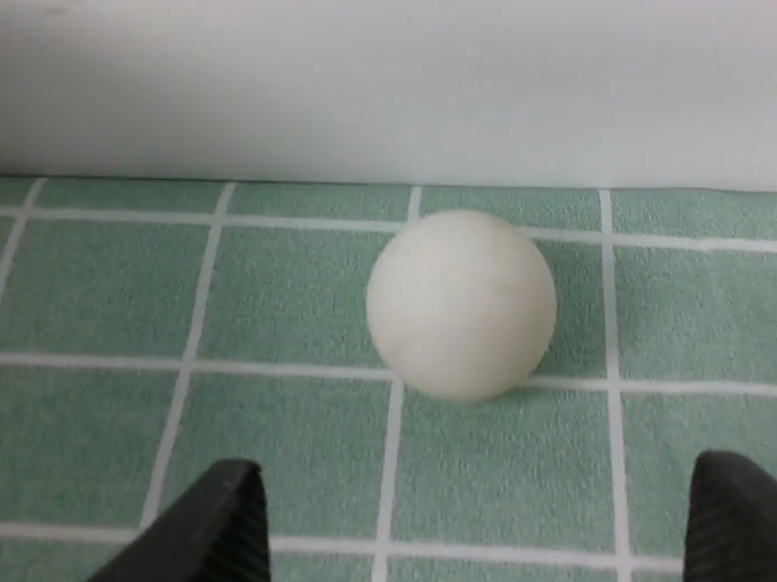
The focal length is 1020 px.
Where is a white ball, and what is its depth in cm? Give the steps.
Position in the image: (463, 287)
Edges: (366, 305), (556, 305)
Apparent size = 556 - 366 = 190 px
Actual size ~ 4.0 cm
Distance from the camera = focal length * actual size / apparent size = 1020 * 4.0 / 190 = 21.5 cm
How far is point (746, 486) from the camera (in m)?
0.104
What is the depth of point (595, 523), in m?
0.211
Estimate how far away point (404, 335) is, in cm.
21.0
